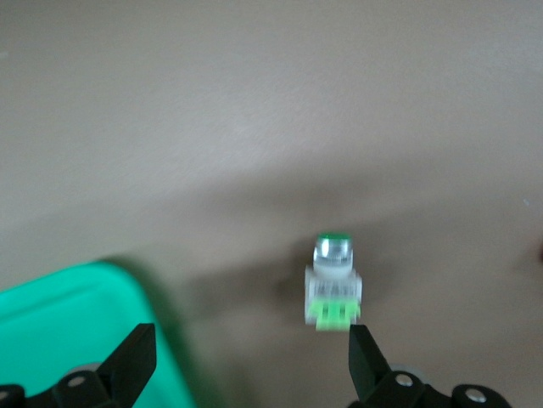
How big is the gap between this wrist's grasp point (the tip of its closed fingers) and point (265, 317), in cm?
9.7

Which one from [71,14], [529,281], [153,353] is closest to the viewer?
[153,353]

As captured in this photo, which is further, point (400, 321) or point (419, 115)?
point (400, 321)

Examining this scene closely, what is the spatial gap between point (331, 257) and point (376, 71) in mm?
137

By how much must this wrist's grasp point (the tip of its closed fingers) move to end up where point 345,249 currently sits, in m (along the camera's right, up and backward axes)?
(0.061, 0.033, -0.067)

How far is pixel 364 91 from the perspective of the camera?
23.8 centimetres

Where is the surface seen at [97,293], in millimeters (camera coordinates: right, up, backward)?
(-135, -66, -251)

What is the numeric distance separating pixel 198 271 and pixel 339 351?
0.130 metres

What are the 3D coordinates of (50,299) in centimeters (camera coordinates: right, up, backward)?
(-16.0, -6.6, -23.3)

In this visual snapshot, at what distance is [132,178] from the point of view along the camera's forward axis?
24.2cm

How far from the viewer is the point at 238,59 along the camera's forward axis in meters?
0.233

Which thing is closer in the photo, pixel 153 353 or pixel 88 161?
pixel 153 353

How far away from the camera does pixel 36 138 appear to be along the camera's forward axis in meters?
0.237

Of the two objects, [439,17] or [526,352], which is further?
[526,352]

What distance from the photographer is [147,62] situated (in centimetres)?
23.2

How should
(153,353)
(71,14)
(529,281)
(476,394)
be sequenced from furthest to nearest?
(529,281), (71,14), (153,353), (476,394)

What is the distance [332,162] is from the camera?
244 mm

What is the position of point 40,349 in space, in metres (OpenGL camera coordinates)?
(-0.185, -0.112, -0.258)

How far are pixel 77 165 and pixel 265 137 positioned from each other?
139 millimetres

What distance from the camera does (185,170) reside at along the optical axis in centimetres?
24.2

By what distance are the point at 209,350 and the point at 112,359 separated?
155mm

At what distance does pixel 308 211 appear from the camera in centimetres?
24.8

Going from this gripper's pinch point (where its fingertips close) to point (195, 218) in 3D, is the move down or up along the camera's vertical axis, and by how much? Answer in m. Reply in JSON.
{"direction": "up", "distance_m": 0.055}

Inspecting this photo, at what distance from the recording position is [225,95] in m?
0.236

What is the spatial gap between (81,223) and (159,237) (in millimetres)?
59

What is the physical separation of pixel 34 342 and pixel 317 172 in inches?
10.17

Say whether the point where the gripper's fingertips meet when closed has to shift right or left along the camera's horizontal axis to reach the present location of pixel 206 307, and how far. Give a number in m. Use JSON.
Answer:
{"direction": "left", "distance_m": 0.042}
